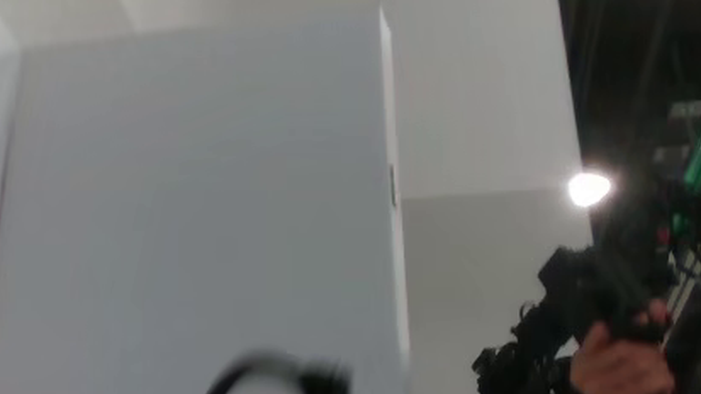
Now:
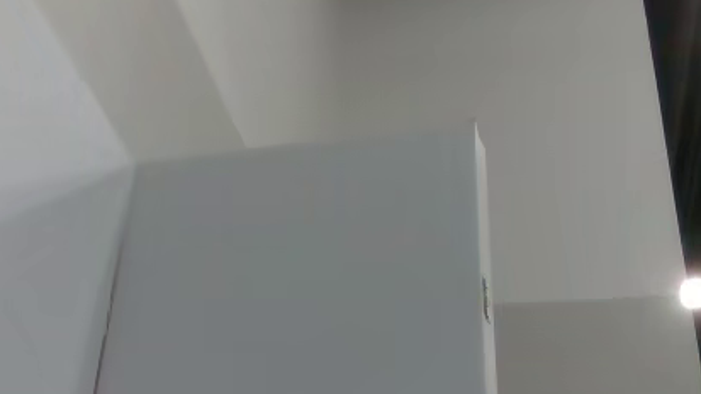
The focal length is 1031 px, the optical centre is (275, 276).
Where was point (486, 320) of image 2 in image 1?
[392, 206]
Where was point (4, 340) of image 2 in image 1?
out of view
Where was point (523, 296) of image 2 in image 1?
[424, 192]
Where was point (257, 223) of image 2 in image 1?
[155, 111]
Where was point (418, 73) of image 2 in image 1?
out of view
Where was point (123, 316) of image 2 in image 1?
[14, 211]
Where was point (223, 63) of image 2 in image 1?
out of view
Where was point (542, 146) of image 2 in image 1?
[442, 40]
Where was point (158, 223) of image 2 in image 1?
[49, 112]
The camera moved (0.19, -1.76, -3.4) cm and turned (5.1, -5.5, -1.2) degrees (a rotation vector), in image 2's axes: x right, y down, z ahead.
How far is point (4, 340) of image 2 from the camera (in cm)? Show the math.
Same point in image 1: out of view, so can't triangulate
Depth ≈ 86.8 cm
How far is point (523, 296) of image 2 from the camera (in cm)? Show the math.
Same point in image 1: (424, 192)
Lens distortion: small
With the camera's turn undone = (424, 192) rotated by (-5.1, 5.5, 1.2) degrees = (527, 288)
Shift in y = 288 - 296 = -8 px, too small to triangulate
Depth ≈ 217.0 cm
